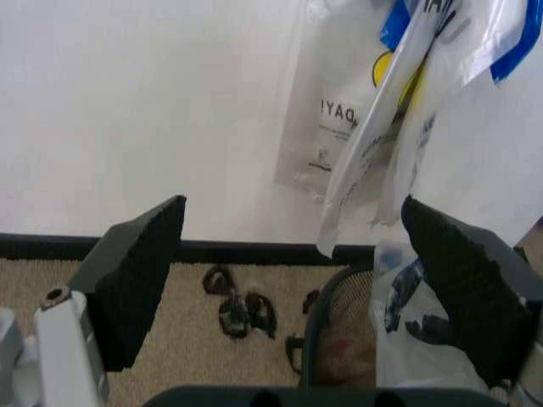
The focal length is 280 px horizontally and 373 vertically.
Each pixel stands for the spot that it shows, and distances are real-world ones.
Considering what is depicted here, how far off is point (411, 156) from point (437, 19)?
0.16 meters

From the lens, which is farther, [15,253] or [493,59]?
[15,253]

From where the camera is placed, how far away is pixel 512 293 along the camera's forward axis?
2.83 inches

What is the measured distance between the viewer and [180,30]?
33.9 cm

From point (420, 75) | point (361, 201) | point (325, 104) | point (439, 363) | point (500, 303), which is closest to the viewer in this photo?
point (500, 303)

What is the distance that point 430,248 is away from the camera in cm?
10.5

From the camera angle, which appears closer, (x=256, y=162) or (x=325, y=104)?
(x=325, y=104)

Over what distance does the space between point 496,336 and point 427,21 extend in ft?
0.96

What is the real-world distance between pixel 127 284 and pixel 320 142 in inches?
14.53

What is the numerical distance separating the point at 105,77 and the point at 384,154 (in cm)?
41.9

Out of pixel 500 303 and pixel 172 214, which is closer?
pixel 500 303

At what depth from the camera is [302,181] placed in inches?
18.25

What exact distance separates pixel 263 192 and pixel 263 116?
0.388 feet

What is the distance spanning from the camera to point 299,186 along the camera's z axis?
470 mm

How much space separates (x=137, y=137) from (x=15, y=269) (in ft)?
1.10

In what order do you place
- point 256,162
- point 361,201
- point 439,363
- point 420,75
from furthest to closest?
point 361,201 > point 256,162 > point 420,75 > point 439,363

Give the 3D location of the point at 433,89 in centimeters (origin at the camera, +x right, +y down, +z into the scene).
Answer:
(19.0, -10.0, 32.3)

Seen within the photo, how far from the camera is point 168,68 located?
0.36m

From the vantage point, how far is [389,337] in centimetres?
25.3

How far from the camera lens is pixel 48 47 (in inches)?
13.08

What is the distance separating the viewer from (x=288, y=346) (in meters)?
0.53

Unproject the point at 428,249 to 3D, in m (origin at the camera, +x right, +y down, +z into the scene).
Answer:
(0.060, 0.013, 0.106)

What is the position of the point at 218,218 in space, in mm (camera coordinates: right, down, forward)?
(-101, 21, 524)
